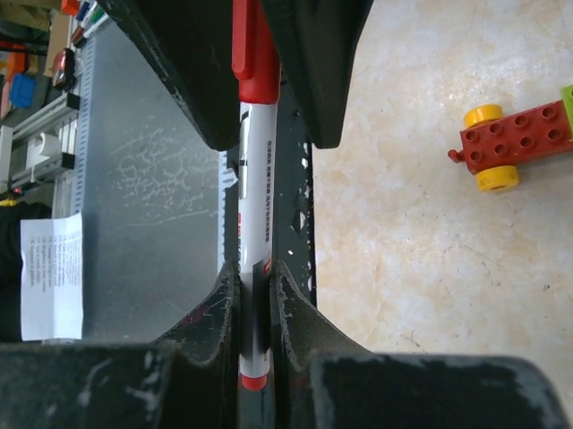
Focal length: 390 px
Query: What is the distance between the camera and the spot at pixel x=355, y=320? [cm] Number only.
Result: 35.7
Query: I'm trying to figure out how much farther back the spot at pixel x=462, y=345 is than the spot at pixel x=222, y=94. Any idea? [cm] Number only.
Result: 18.5
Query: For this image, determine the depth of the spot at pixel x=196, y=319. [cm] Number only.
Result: 8.5
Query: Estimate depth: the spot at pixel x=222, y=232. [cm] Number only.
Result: 46.3
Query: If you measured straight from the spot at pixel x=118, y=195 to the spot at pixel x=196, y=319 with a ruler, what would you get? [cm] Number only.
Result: 58.1
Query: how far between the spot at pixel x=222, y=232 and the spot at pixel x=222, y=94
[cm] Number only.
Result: 35.5
